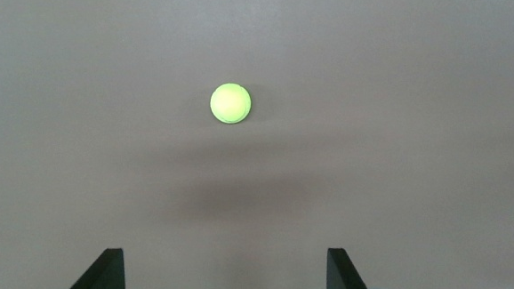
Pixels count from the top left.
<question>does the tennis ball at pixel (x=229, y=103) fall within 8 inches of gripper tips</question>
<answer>No.</answer>
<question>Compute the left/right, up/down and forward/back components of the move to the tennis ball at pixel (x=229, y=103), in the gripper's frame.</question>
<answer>0.8 inches left / 2.4 inches up / 15.2 inches forward.</answer>
